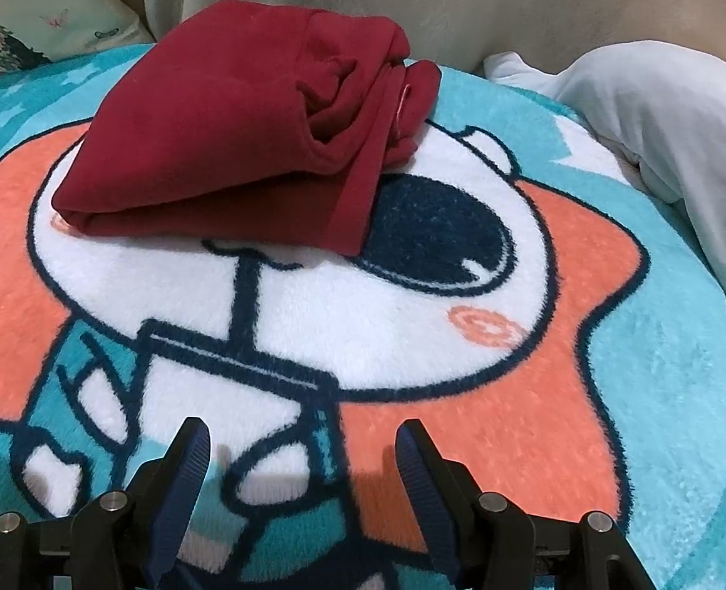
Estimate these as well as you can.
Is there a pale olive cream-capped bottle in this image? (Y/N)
N.
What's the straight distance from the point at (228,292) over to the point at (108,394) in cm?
7.9 centimeters.
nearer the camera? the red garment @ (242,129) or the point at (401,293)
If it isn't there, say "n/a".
The red garment @ (242,129).
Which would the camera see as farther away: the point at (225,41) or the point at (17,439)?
The point at (225,41).
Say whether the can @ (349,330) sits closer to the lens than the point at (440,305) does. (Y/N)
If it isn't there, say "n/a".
n/a
